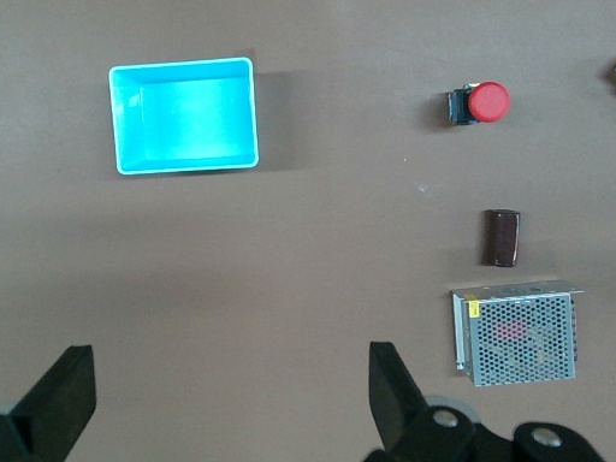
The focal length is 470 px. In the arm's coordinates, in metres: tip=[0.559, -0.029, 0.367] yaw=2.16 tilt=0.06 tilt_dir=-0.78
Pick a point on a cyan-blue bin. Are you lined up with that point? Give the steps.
Cyan-blue bin: pixel (187, 114)
Going straight down, the gripper lands at: (274, 198)
Gap right in the image ≈ -0.098 m
Gap up in the image ≈ 0.099 m
Image right, in the arm's axes = (cos(yaw), sin(yaw)) = (cos(2.16), sin(2.16)) = (-0.556, 0.831)
Image up, in the arm's axes = (-sin(yaw), cos(yaw)) = (-0.831, -0.556)
Move = gap right * image right + gap up * image up = -0.098 * (-0.556, 0.831) + 0.099 * (-0.831, -0.556) = (-0.028, -0.136) m
New position = tip + move = (0.559, -0.029) + (-0.028, -0.136) = (0.531, -0.165) m
Length of the move = sqrt((-0.028)^2 + (-0.136)^2) = 0.139 m
Lined up (within 0.02 m)? 0.139 >= 0.02, so no
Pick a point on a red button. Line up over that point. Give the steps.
Red button: pixel (489, 101)
Going straight down, the gripper lands at: (274, 198)
Gap right in the image ≈ 0.213 m
Gap up in the image ≈ 0.102 m
Image right, in the arm's axes = (cos(yaw), sin(yaw)) = (cos(2.16), sin(2.16)) = (-0.556, 0.831)
Image up, in the arm's axes = (-sin(yaw), cos(yaw)) = (-0.831, -0.556)
Move = gap right * image right + gap up * image up = 0.213 * (-0.556, 0.831) + 0.102 * (-0.831, -0.556) = (-0.203, 0.120) m
New position = tip + move = (0.559, -0.029) + (-0.203, 0.120) = (0.356, 0.091) m
Length of the move = sqrt((-0.203)^2 + 0.120^2) = 0.236 m
Already lined up (within 0.02 m)? 0.236 >= 0.02, so no
